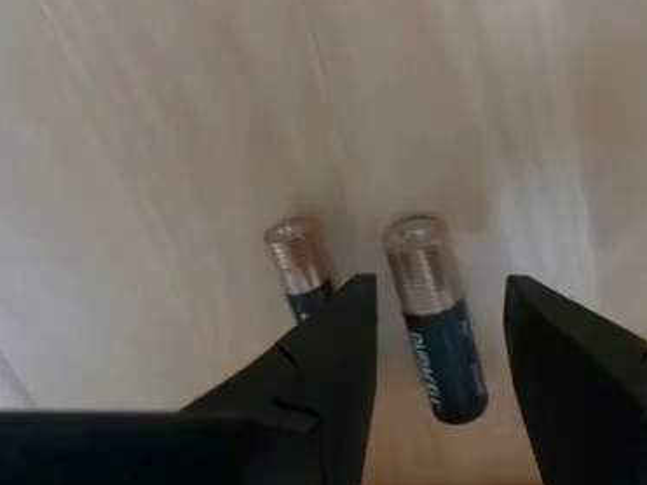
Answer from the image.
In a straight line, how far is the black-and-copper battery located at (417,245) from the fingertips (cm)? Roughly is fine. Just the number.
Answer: 1
